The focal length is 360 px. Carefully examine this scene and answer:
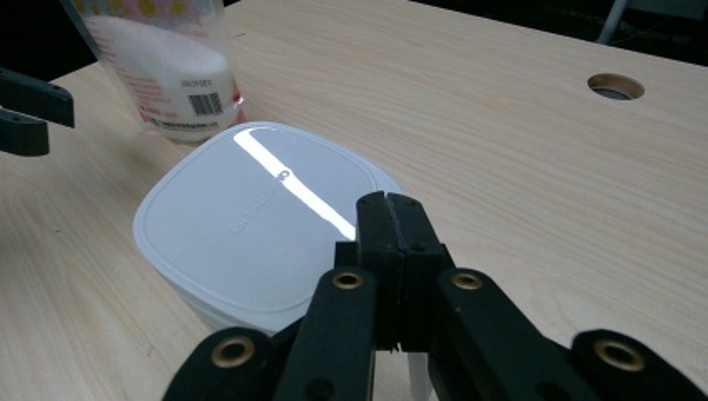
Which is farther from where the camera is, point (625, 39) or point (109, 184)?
point (625, 39)

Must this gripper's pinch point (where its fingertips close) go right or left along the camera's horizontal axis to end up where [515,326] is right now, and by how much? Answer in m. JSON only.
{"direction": "right", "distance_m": 0.017}

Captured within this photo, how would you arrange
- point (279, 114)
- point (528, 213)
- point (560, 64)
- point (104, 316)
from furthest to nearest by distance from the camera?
1. point (560, 64)
2. point (279, 114)
3. point (528, 213)
4. point (104, 316)

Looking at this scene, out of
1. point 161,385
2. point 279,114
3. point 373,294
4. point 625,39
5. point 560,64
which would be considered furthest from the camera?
point 625,39

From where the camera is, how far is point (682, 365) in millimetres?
189

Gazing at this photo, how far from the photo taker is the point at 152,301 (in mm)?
236

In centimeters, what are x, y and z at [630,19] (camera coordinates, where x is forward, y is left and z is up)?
(149.4, -114.8, 75.0)

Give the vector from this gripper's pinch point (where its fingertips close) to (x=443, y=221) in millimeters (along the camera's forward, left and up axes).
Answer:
(150, -56, -9)

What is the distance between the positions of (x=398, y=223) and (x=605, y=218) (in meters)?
0.234

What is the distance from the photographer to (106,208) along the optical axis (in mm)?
296

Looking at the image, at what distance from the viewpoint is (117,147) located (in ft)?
1.147

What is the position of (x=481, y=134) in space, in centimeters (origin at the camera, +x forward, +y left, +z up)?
(32.4, -11.4, 5.8)

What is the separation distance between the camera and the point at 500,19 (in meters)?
1.751

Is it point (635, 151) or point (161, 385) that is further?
point (635, 151)

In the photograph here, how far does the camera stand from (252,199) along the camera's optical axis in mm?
125

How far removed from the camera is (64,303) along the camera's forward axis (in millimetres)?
240

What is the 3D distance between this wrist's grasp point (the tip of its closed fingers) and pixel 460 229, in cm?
15.9

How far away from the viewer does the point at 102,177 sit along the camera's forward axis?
12.66 inches

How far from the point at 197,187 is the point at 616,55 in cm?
46.3

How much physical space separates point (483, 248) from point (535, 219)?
47 millimetres

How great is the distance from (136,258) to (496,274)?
0.250 m

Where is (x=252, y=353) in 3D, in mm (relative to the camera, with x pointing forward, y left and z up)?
(56, 16, -24)

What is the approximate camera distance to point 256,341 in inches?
2.29

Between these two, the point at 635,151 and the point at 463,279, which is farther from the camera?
the point at 635,151

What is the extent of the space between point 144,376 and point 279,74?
1.083ft

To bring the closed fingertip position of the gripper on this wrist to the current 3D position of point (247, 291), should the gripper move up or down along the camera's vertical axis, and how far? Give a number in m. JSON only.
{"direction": "down", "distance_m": 0.018}

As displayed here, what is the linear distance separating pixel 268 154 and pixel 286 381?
0.108 m
